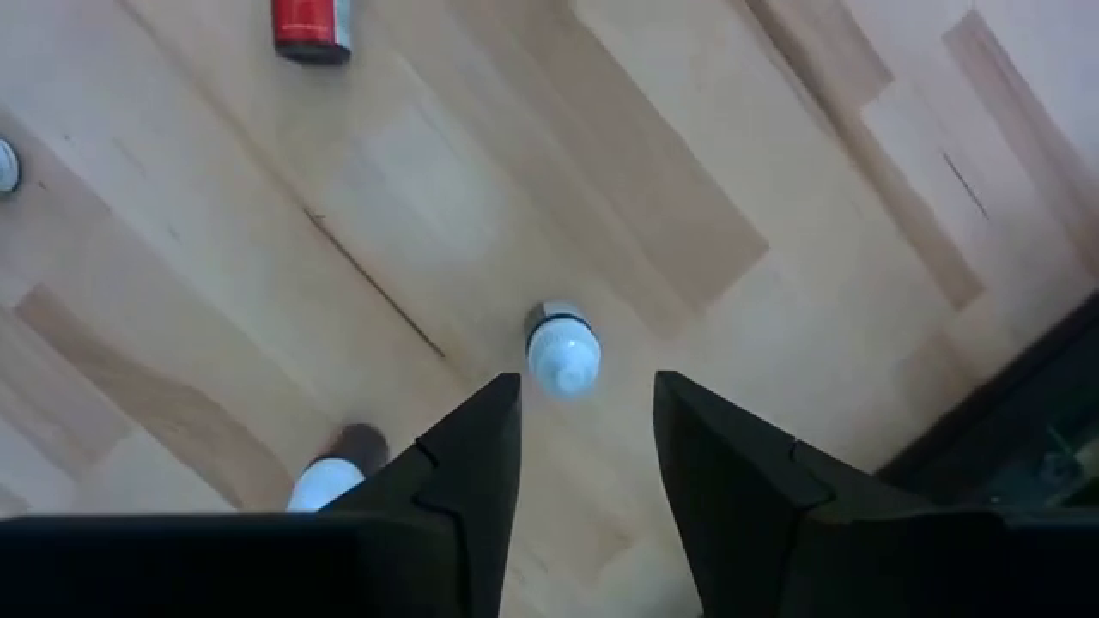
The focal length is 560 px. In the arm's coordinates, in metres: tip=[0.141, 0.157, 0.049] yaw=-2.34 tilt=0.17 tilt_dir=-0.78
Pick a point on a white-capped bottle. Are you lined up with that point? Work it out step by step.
White-capped bottle: pixel (562, 349)
Spot straight below the gripper: (591, 366)
Error right in the image: about -0.006 m
Error up in the image: about 0.004 m
Image right, in the arm's axes = (cos(yaw), sin(yaw)) = (cos(-2.34), sin(-2.34)) = (-0.696, -0.718)
Image up, in the arm's axes = (-sin(yaw), cos(yaw)) = (0.718, -0.696)
Move = error right * image right + error up * image up = -0.006 * (-0.696, -0.718) + 0.004 * (0.718, -0.696) = (0.007, 0.002) m
New position = tip + move = (0.141, 0.157) + (0.007, 0.002) = (0.148, 0.159) m
Length of the move = sqrt(0.007^2 + 0.002^2) = 0.007 m
Lined up (within 0.02 m)? 0.007 < 0.02, so yes
